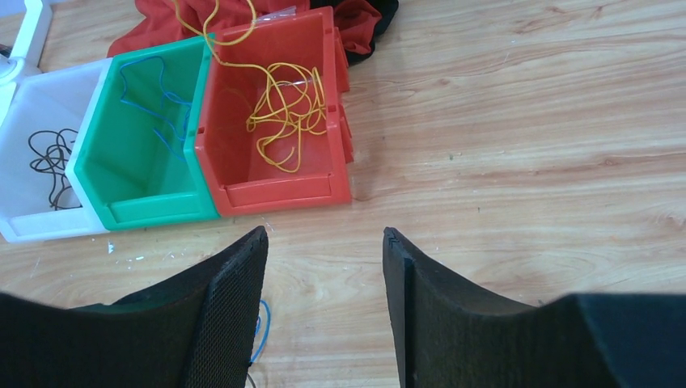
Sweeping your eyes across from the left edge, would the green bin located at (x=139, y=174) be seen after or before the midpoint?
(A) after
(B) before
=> (B)
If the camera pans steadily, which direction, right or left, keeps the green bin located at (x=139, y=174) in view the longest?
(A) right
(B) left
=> (B)
